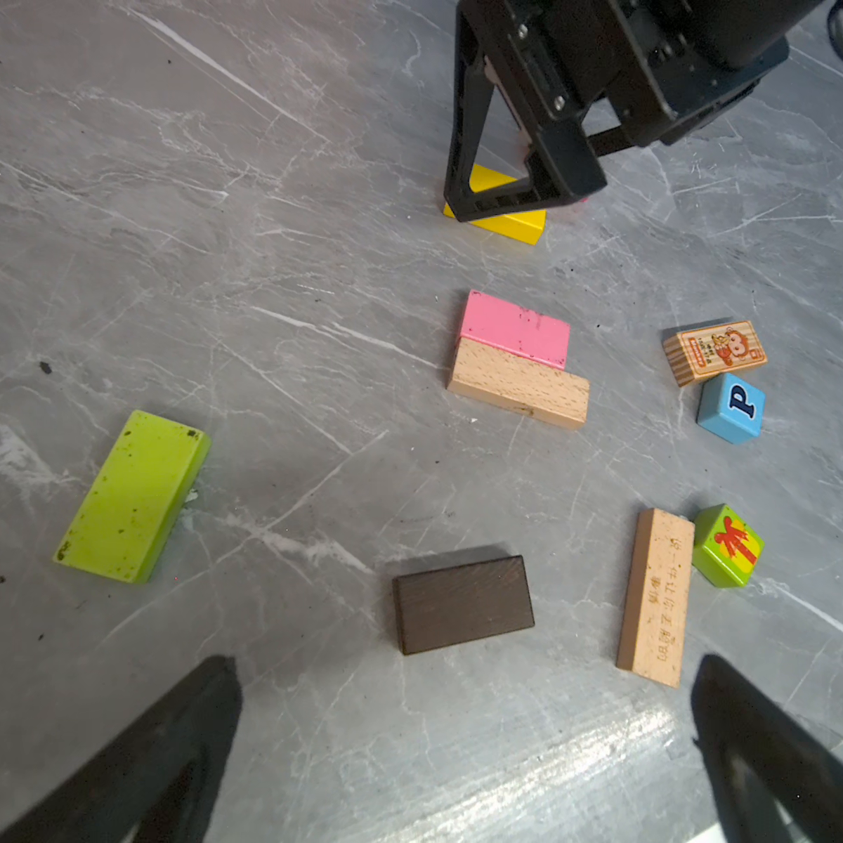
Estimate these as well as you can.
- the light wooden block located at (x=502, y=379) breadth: 3 centimetres
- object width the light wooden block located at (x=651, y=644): 3 centimetres
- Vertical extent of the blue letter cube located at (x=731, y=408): 2 centimetres
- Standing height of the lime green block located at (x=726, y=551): 2 centimetres
